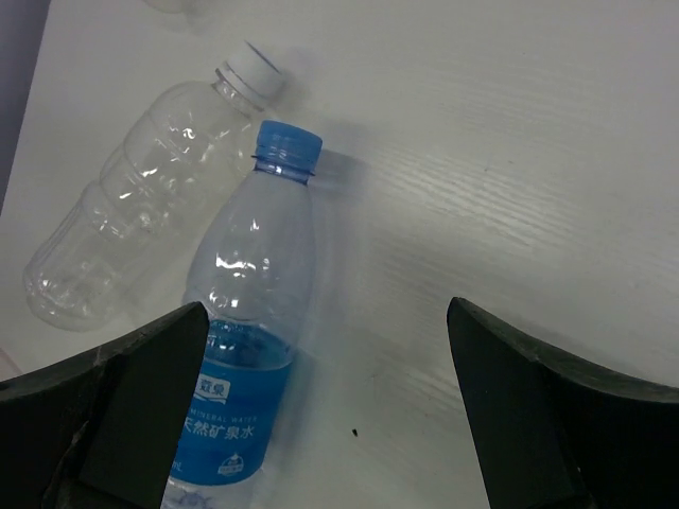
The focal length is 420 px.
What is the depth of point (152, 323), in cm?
12.2
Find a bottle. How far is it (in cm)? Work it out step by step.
Position in the image: (175, 167)
Endpoints: (112, 155), (198, 223)
Span in the image = √((198 − 112)² + (223 − 155)²) = 110 px
Physical span ≈ 6.8 cm
Distance from the camera = focal length × physical span / span in the image = 420 × 6.8 / 110 = 26.0 cm
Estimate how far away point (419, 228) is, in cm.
21.1
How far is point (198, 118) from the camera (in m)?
0.242
